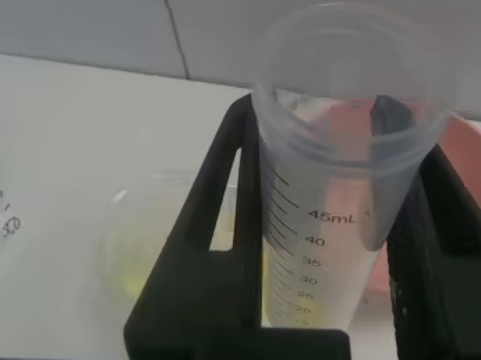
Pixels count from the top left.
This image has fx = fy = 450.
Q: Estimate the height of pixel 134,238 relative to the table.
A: It's 0 mm up.
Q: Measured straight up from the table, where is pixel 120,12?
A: Its height is 78 mm.
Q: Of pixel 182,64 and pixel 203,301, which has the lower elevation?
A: Pixel 182,64 is lower.
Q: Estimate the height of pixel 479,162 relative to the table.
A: Its height is 59 mm.
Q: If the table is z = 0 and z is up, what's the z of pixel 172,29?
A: It's 63 mm up.
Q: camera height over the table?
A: The camera is at 319 mm.
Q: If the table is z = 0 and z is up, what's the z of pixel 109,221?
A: Its height is 0 mm.
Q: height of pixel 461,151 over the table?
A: It's 55 mm up.
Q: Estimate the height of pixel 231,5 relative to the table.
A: It's 98 mm up.
